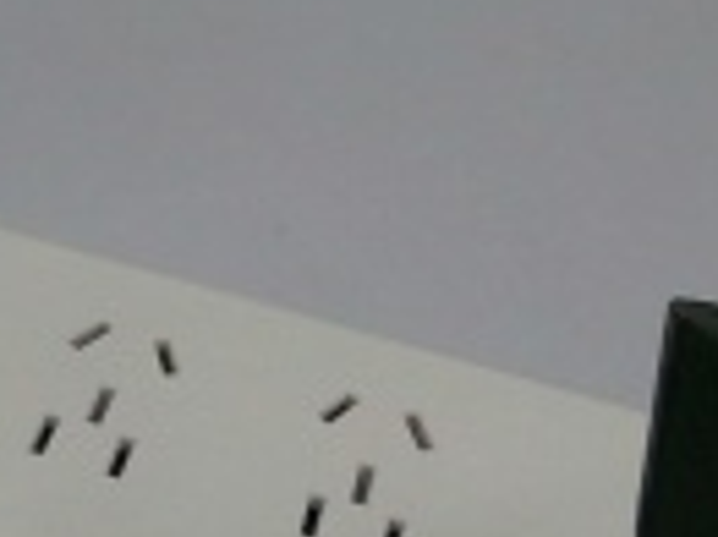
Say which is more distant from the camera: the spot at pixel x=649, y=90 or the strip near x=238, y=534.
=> The spot at pixel x=649, y=90
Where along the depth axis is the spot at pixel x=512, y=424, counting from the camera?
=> 20.9 cm
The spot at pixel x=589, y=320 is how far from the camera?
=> 27.5 cm
